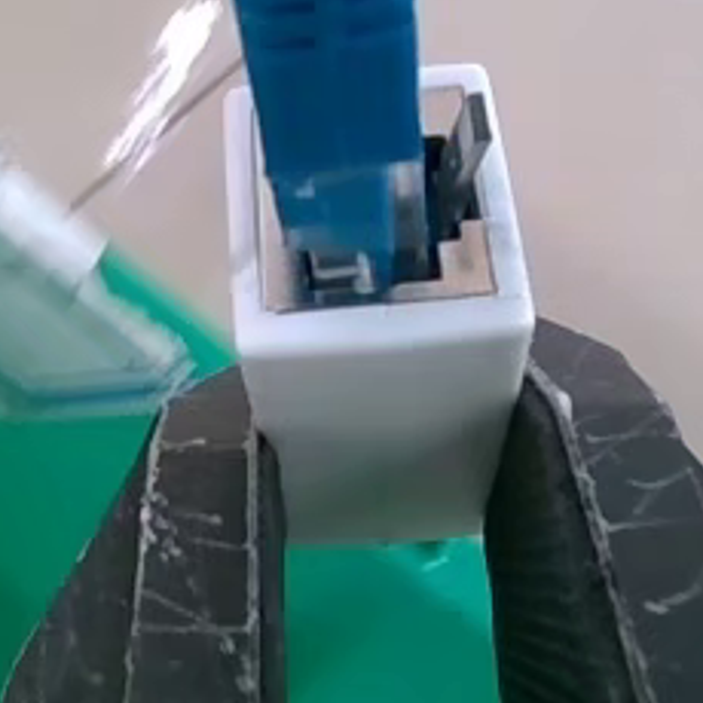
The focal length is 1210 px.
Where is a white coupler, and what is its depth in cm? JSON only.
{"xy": [383, 389], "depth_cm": 8.0}
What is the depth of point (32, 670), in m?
0.064
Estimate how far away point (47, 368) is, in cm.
16.6
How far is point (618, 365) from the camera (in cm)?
8.5
